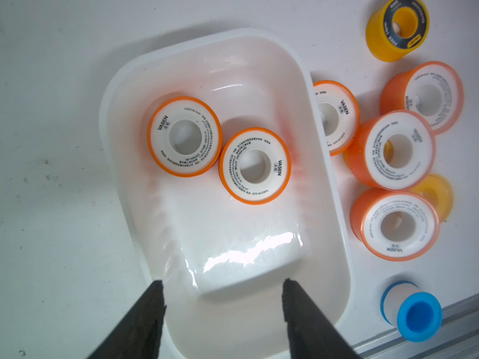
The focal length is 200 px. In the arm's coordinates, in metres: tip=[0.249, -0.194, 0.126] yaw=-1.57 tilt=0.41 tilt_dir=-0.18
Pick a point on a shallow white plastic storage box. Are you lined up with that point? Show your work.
Shallow white plastic storage box: pixel (226, 236)
Where the gripper would land: (222, 218)
Error right in the picture ≈ 0.005 m
Error up in the picture ≈ -0.019 m
Picture right, in the arm's axes = (cos(yaw), sin(yaw)) = (cos(-1.57), sin(-1.57)) = (0.001, -1.000)
Picture up, in the arm's axes = (-sin(yaw), cos(yaw)) = (1.000, 0.001)
Move = error right · picture right + error up · picture up = 0.005 · (0.001, -1.000) + (-0.019) · (1.000, 0.001) = (-0.019, -0.005) m
Goal = tip + move = (0.249, -0.194) + (-0.019, -0.005) = (0.230, -0.199) m
Distance to move = √((-0.019)² + (-0.005)²) = 0.01965 m
Lined up (within 0.02 m)? 0.01965 < 0.02, so yes
